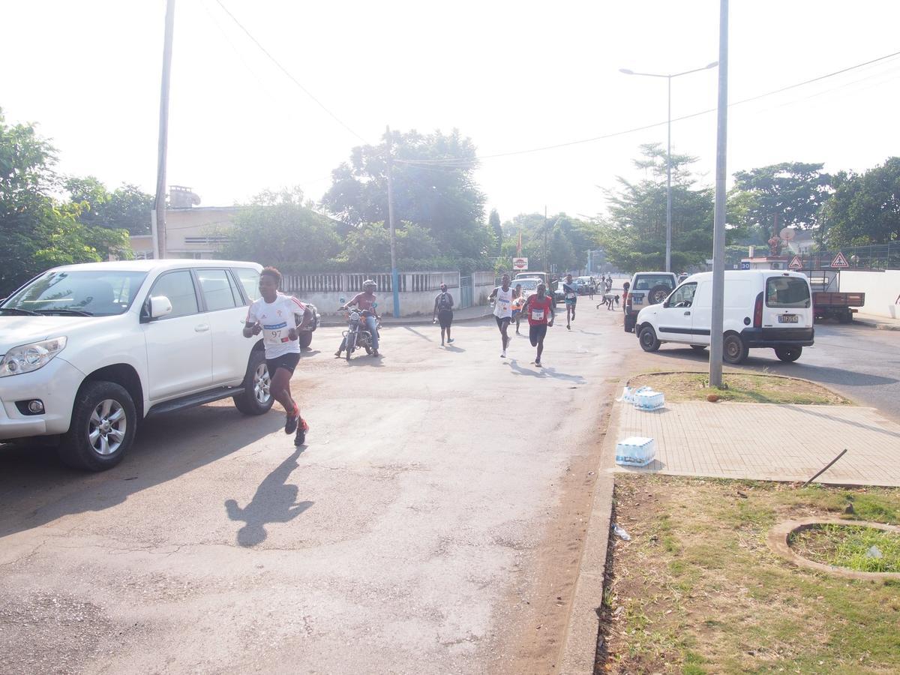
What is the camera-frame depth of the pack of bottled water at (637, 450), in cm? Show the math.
Edges: (615, 452), (655, 452)
True span parallel to the image plane ≈ 36.4 cm
Span in pixels = 655 − 615 = 40 px
Focal length ≈ 720 px
Depth = focal length × true span / span in pixels = 720 × 36.4 / 40 = 655.2 cm
